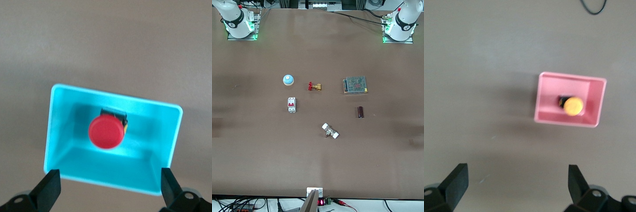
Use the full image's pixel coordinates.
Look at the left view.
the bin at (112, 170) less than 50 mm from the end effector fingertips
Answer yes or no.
no

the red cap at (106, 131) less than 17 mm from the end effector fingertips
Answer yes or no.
no

